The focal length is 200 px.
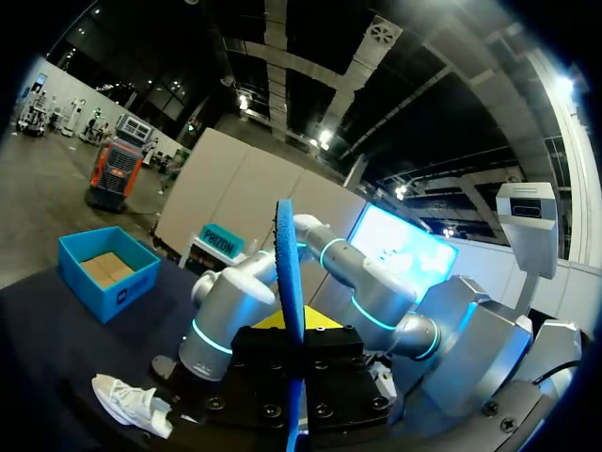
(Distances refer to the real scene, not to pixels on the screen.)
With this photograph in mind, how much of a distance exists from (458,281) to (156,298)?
106.4cm

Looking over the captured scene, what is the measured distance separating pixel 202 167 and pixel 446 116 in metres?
4.339

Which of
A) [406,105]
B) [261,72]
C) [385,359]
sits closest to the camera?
[385,359]

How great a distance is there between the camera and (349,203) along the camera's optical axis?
2164mm

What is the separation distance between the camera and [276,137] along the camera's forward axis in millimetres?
6681

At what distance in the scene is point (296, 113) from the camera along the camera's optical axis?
5665mm

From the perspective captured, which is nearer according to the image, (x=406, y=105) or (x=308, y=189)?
(x=308, y=189)

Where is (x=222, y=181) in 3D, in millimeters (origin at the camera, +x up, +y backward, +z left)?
(619, -2310, 965)

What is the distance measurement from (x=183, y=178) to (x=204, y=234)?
3.773 feet

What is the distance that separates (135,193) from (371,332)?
536.9 cm

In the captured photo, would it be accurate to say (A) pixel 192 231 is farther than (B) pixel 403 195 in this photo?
No

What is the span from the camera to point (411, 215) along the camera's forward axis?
6.612 meters

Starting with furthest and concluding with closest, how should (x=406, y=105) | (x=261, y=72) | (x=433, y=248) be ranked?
1. (x=261, y=72)
2. (x=406, y=105)
3. (x=433, y=248)

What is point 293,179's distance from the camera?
7.382 feet

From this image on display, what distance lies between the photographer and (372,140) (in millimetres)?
4910

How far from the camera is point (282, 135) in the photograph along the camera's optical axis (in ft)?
21.872

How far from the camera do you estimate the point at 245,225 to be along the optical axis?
90.45 inches

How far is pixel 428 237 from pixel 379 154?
456.3 cm

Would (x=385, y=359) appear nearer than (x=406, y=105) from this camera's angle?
Yes

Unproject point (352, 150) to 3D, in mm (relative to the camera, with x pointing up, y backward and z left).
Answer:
(2584, -5873, -1694)

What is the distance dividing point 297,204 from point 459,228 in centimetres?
651.5

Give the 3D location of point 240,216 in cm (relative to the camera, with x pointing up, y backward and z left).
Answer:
(17.4, -230.2, 70.7)

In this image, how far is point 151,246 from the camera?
2.333 meters
